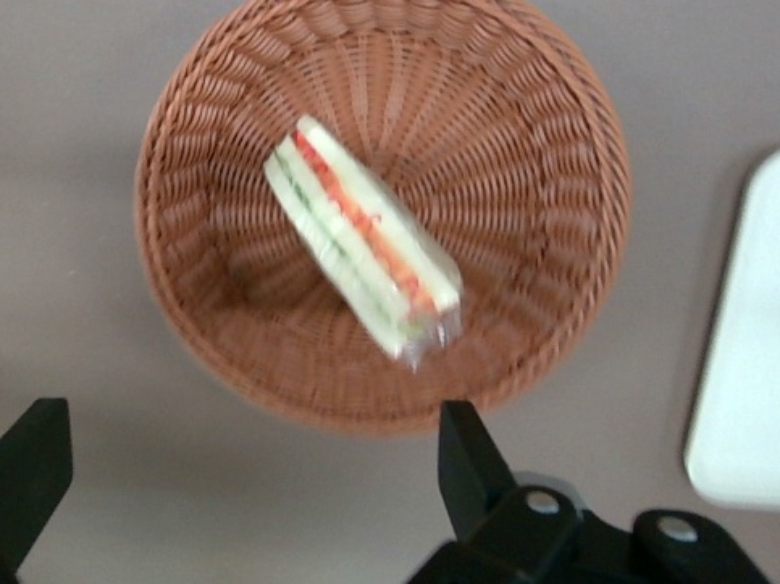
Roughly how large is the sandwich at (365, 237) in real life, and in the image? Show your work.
Physical size ≈ 15.3 cm
Edge pixels: (286, 134), (447, 344)
Size in pixels = √((447 - 286)² + (344 - 134)²) = 265 px
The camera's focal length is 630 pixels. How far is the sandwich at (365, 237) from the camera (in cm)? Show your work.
Distance = focal length · physical size / size in pixels = 630 · 15.3 / 265 = 36.4 cm
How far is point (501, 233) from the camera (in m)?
0.414
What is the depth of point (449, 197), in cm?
40.5
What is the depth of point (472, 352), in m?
0.422
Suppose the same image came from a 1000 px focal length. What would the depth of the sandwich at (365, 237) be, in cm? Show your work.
Distance = focal length · physical size / size in pixels = 1000 · 15.3 / 265 = 57.7 cm
